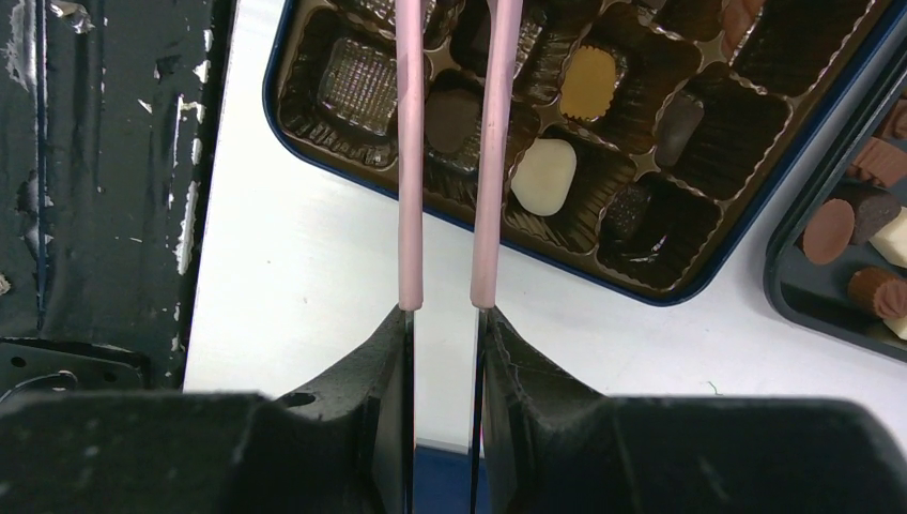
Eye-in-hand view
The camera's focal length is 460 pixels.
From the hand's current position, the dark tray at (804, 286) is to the right.
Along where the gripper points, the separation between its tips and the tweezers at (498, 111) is 1 inch.
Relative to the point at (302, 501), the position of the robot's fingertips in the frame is higher.
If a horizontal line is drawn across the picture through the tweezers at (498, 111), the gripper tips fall below it.
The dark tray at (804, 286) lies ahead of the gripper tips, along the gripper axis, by 3 inches.
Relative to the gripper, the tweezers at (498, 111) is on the right.
